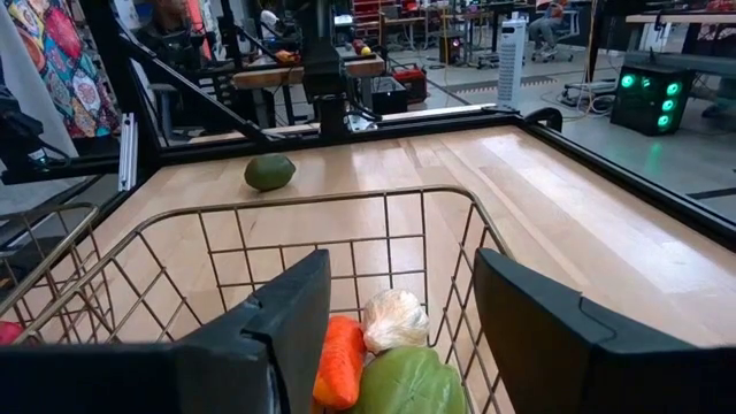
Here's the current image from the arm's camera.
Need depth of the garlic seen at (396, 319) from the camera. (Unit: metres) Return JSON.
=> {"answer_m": 0.223}
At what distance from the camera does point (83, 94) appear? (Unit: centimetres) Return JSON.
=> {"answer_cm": 351.6}
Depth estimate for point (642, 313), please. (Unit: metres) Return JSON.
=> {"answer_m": 0.296}
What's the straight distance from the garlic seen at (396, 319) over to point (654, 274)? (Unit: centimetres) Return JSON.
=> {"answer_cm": 26.7}
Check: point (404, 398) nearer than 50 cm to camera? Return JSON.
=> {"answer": true}
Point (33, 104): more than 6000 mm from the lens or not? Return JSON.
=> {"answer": false}
